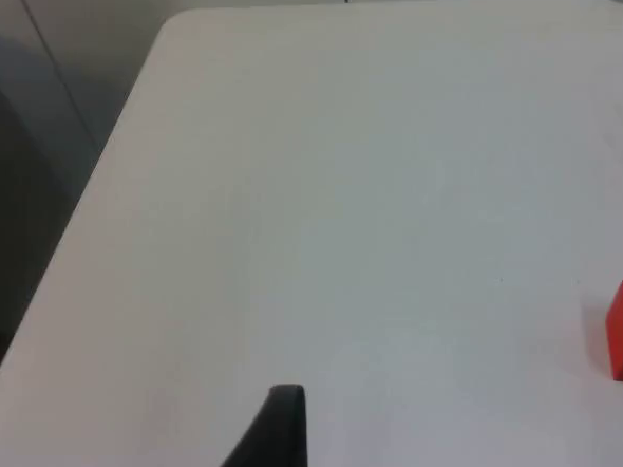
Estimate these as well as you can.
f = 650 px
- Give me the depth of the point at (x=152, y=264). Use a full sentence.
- The point at (x=152, y=264) sits 52.8 cm from the camera.
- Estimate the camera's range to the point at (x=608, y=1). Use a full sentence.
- From where the picture was taken, the point at (x=608, y=1) is about 71.9 cm away.
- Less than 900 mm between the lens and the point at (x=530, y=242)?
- yes
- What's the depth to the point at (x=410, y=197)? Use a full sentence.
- From the viewpoint of this photo, the point at (x=410, y=197) is 55.0 cm away.
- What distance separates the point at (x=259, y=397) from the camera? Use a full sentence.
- The point at (x=259, y=397) has a depth from the camera of 43.7 cm.
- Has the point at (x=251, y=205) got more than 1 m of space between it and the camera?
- no
